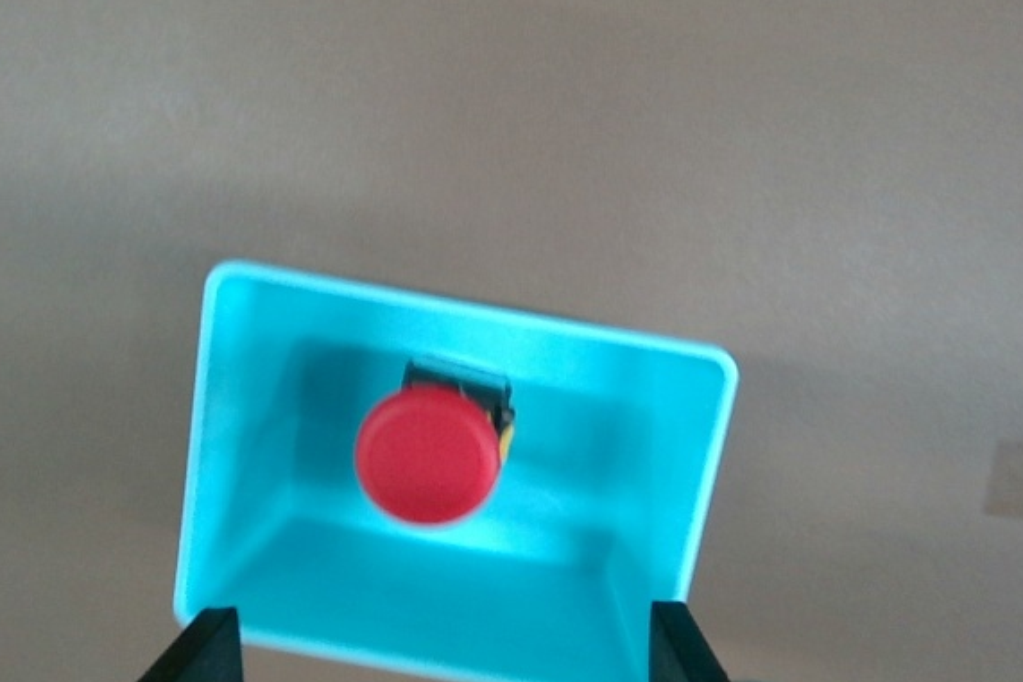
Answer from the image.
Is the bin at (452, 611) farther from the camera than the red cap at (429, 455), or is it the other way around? bin
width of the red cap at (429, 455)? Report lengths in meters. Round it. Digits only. 0.04
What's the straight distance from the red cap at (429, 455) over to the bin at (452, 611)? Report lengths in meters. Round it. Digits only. 0.08
